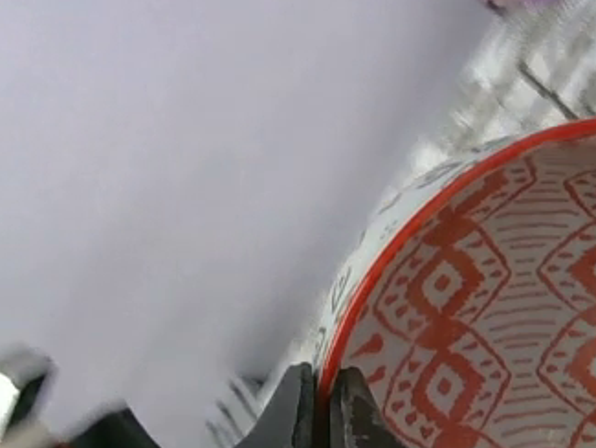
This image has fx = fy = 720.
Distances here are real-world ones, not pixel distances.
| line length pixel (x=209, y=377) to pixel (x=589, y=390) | 74 cm |
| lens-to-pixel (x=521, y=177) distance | 16 cm |
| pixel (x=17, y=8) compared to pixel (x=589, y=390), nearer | pixel (x=589, y=390) |
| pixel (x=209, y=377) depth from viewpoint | 89 cm |
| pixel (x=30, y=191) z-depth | 69 cm |
